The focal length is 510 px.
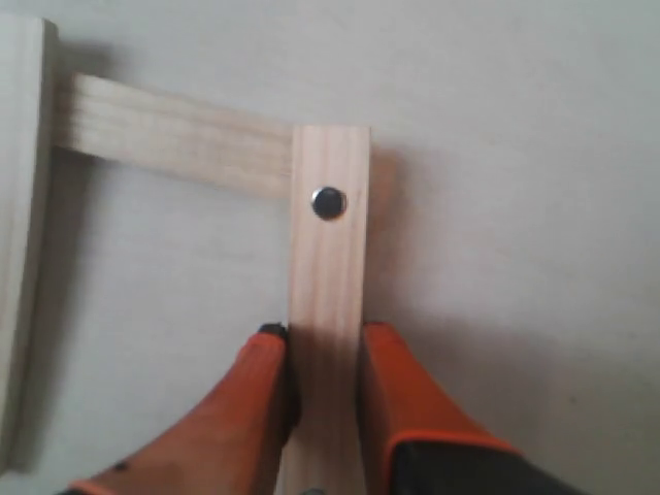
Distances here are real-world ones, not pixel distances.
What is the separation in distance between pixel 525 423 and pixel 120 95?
0.135 meters

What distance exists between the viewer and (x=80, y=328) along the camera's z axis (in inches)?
5.16

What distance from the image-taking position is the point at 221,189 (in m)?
0.133

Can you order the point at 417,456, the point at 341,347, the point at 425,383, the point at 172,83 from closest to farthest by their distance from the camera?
1. the point at 417,456
2. the point at 425,383
3. the point at 341,347
4. the point at 172,83

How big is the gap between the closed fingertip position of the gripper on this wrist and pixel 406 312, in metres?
0.029

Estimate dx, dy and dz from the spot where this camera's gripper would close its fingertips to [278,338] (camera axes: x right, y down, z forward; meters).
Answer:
(-0.010, -0.008, -0.013)

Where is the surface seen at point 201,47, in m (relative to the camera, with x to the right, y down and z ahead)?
(-0.033, -0.046, 0.133)

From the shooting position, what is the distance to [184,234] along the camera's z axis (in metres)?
0.133

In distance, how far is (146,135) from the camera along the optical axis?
0.396ft

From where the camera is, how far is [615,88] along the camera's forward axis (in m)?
0.141

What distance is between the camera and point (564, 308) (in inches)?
5.56

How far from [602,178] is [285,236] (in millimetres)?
89

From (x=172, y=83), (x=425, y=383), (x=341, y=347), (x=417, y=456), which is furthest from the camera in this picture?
(x=172, y=83)

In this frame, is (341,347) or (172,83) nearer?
(341,347)

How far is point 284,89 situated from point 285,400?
83 millimetres

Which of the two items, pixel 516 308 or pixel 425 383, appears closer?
pixel 425 383

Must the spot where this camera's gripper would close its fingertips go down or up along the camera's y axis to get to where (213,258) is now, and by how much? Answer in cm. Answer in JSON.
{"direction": "up", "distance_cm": 2.3}

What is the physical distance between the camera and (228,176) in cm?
12.3

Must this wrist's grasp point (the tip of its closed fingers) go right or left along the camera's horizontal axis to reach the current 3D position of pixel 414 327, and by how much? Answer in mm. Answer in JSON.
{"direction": "right", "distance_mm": 24}

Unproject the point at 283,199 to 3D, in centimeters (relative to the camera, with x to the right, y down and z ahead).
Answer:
(-1.2, -0.7, 13.4)

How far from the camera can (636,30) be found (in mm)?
141

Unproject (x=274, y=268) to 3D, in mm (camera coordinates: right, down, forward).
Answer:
(-14, 11, 135)

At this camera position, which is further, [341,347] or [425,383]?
[341,347]

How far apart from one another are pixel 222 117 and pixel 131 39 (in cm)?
3.4

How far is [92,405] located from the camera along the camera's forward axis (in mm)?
132

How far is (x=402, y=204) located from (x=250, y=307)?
4.9cm

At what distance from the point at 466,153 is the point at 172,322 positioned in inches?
3.56
